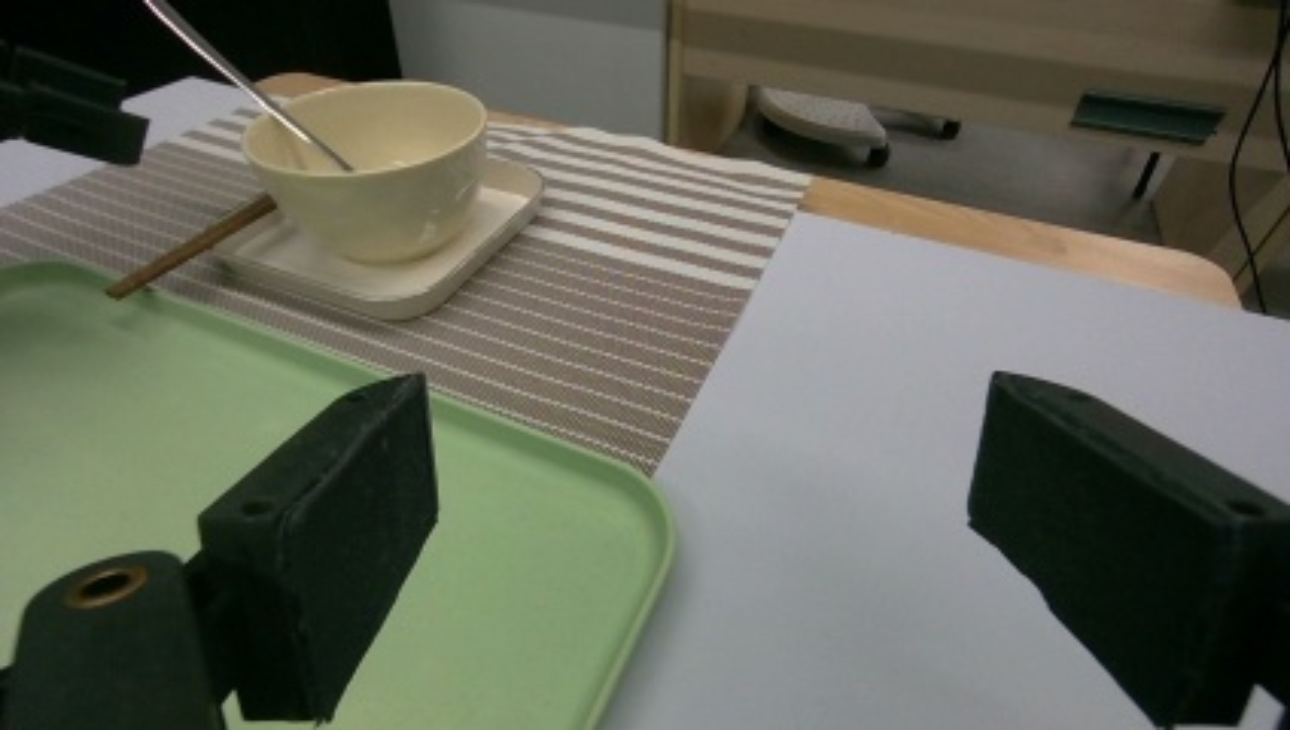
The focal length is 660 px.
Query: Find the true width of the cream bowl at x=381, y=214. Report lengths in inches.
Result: I'd put it at 4.0 inches.
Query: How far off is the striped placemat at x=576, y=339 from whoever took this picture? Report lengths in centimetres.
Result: The camera is 31.6 centimetres from the striped placemat at x=576, y=339.
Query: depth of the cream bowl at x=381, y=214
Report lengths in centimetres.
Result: Estimated at 31.5 centimetres.
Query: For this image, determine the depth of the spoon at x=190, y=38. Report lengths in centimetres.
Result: 33.9 centimetres, roughly.
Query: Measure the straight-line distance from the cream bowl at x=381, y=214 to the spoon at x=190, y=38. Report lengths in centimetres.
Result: Best guess: 14.8 centimetres.
